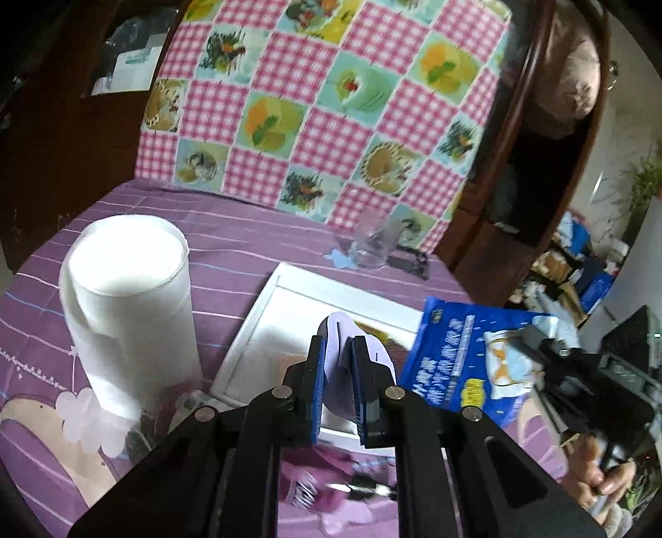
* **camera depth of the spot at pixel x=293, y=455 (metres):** 0.129
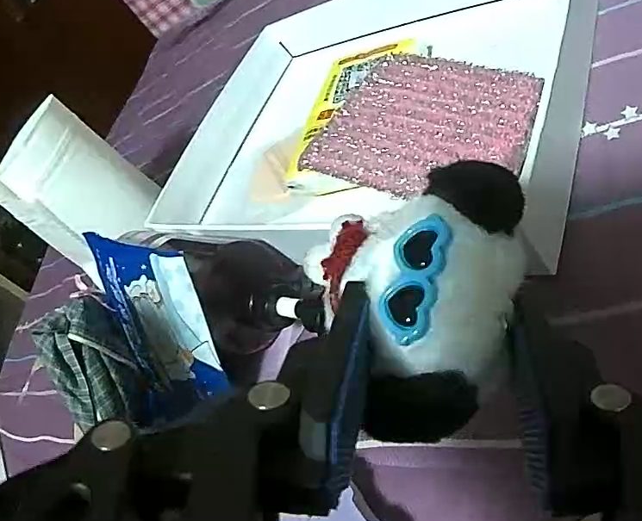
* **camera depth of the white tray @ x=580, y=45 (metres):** 0.207
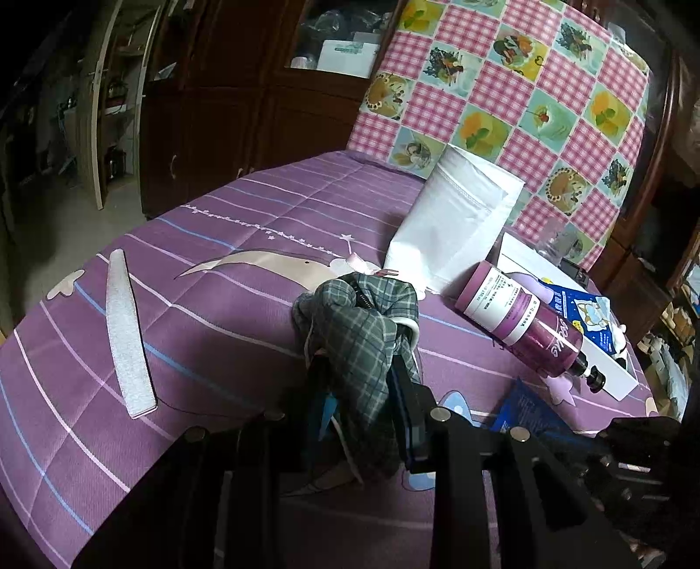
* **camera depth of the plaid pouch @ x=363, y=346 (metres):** 0.099
